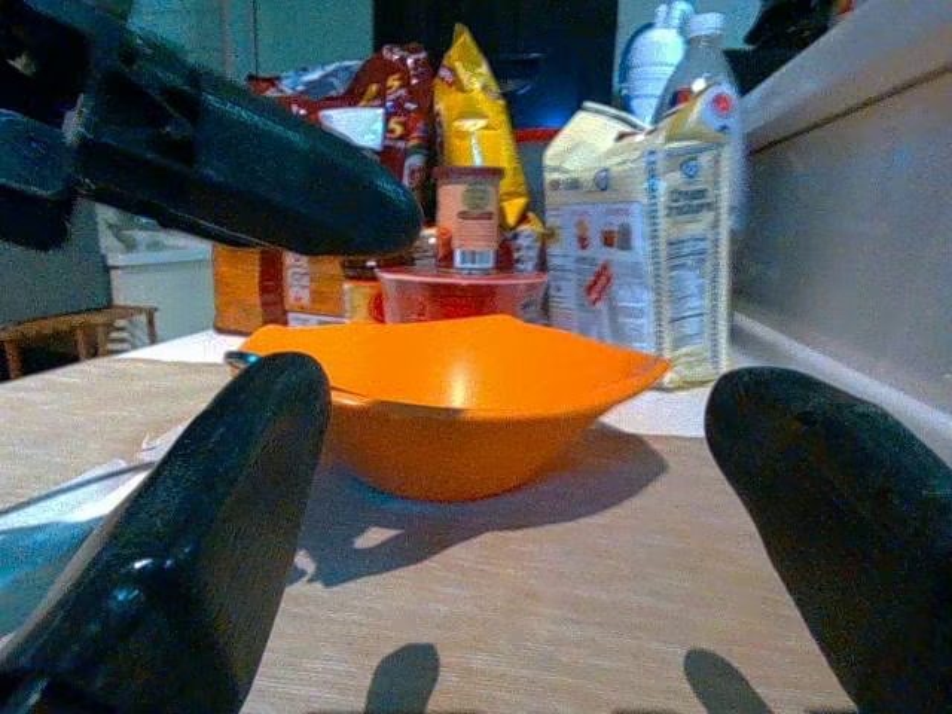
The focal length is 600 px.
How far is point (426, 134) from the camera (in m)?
0.546
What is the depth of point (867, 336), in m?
0.355
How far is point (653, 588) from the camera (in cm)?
19.8
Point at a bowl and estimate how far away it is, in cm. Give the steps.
Location: (418, 296)
Edges: (384, 295), (542, 295)
Apparent size = 542 − 384 = 158 px
Physical size ≈ 11.2 cm
Depth = focal length × physical size ÷ apparent size = 600 × 11.2 ÷ 158 = 42.5 cm
